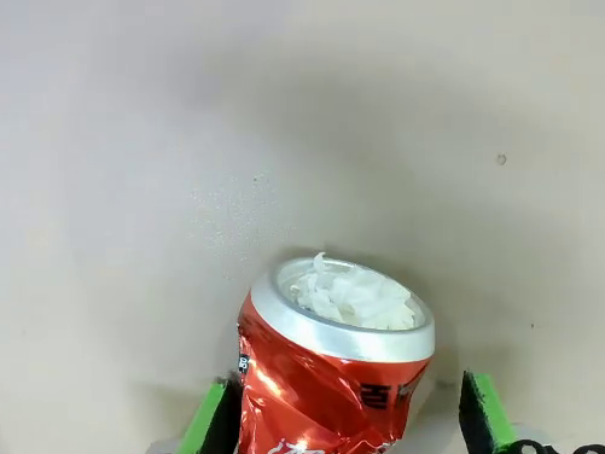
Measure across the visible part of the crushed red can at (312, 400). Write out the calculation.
Real span: about 4.5 cm
Opposite edges: (243, 400), (410, 402)
Span in pixels = sqrt((410 - 243)^2 + (402 - 400)^2) = 167 px
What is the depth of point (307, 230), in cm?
14.1
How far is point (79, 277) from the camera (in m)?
0.14
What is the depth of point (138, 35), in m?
0.12
